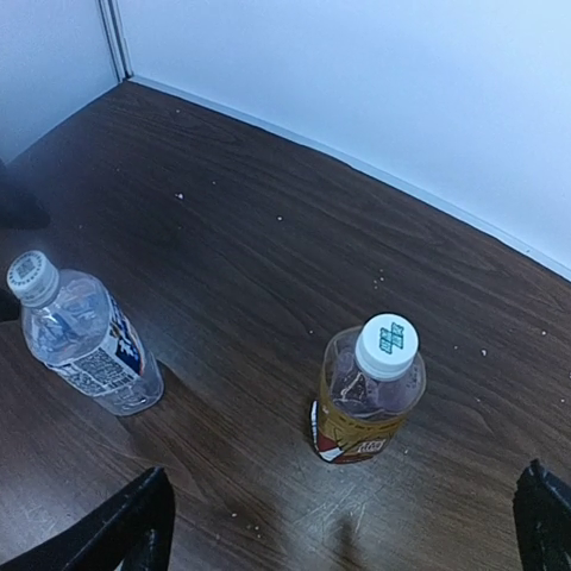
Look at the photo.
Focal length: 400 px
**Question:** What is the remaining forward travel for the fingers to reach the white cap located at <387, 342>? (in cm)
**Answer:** 10.7

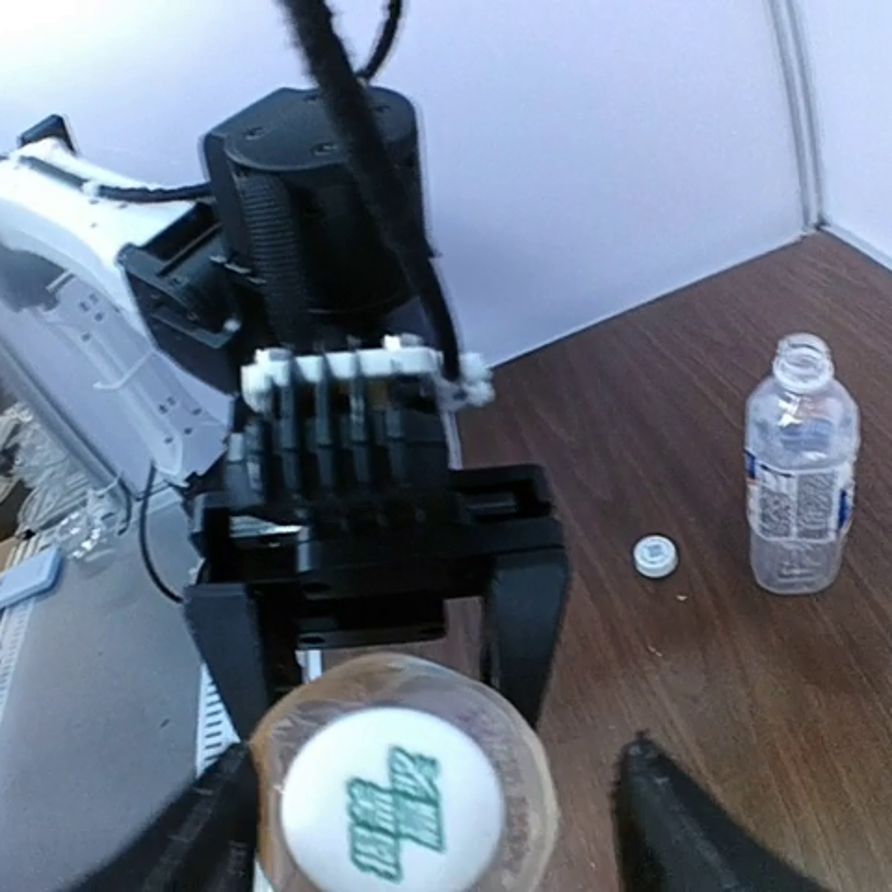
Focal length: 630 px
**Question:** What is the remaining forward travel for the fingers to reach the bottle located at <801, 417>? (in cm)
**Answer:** 21.1

